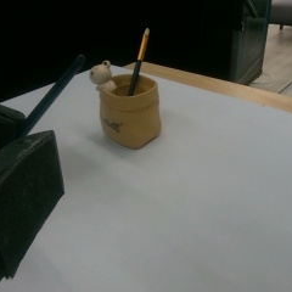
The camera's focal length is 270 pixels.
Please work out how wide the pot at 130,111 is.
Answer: Approximately 8 cm.
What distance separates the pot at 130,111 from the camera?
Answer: I'd say 32 cm.
